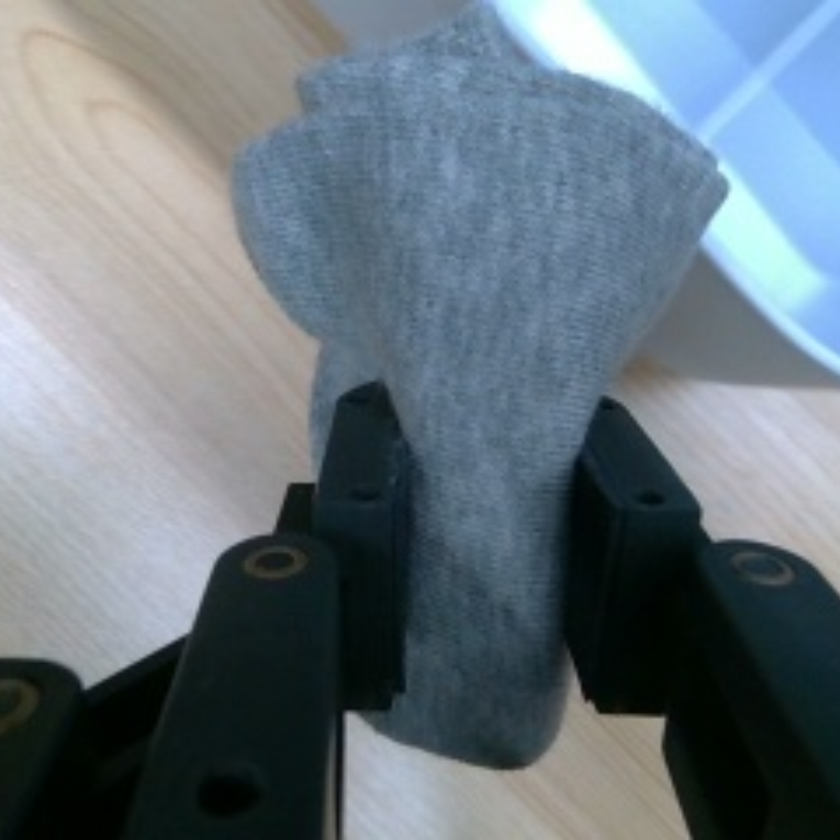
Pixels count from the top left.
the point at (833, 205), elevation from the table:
0.0cm
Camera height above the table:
18.6cm
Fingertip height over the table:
7.6cm
